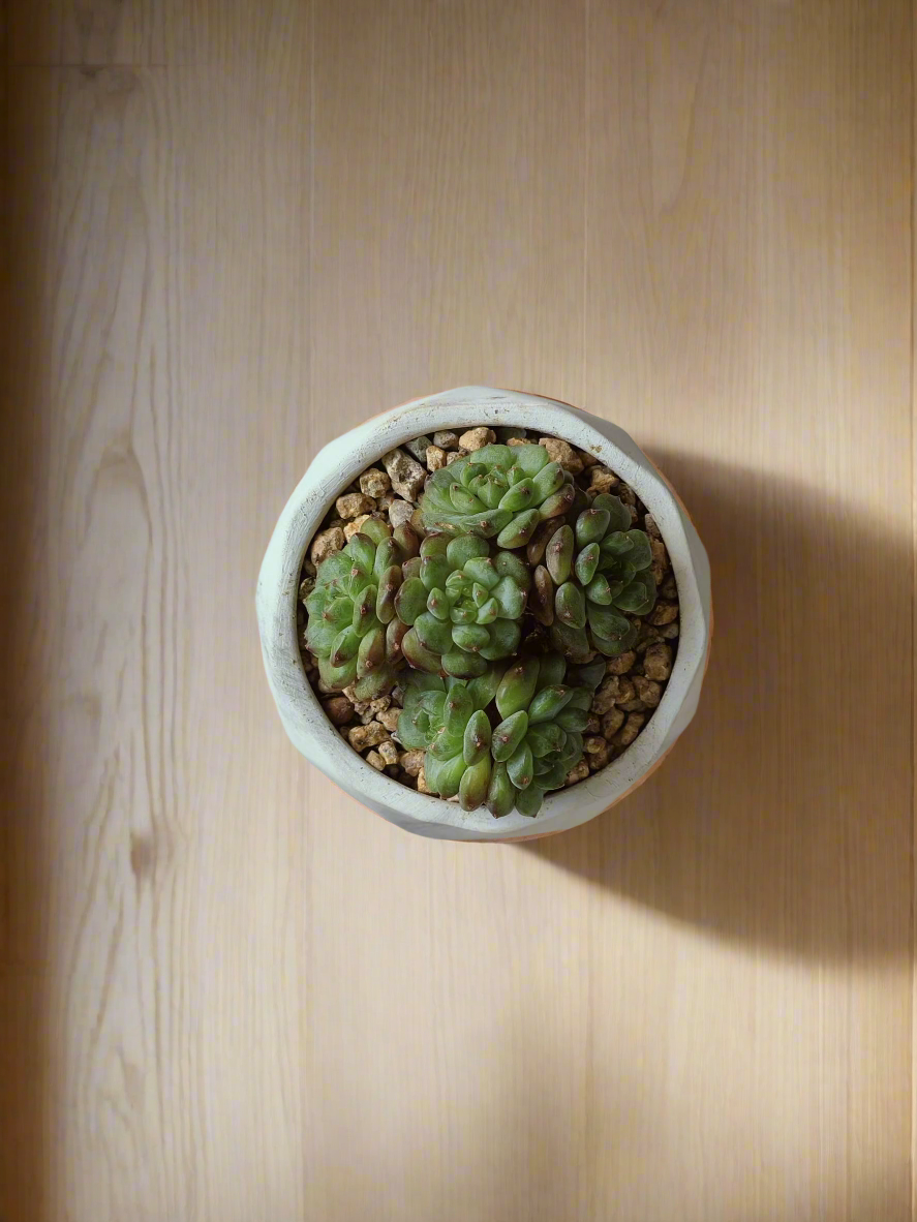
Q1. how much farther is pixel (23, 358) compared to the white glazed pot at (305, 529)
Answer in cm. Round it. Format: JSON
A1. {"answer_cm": 7}

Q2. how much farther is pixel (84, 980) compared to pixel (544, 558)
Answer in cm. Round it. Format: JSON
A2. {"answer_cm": 10}

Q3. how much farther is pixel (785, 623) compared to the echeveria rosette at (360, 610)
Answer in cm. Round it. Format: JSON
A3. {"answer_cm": 9}

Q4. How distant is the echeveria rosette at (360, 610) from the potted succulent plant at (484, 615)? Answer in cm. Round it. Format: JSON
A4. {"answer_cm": 3}

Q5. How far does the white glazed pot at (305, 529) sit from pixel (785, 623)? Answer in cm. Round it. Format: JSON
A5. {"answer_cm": 15}

